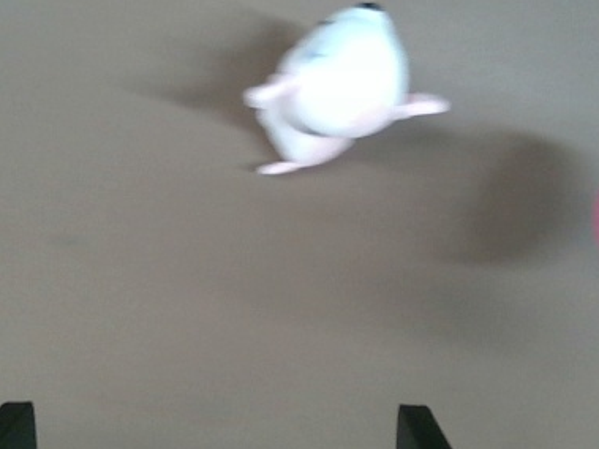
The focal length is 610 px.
### Please identify which of the point at (497, 24) and the point at (353, 95) is nearest the camera. Tell me briefly.
The point at (353, 95) is nearer.

### Could you estimate how far the point at (171, 440) is from the camera? Tell me briefly.
The point at (171, 440) sits about 0.71 meters away.

### I'd like to know the distance between the point at (497, 24) and the point at (171, 440). Tell me briefly.
About 0.60 meters apart.

### So is the point at (429, 263) further from the camera than 0.3 meters, would you say?
Yep

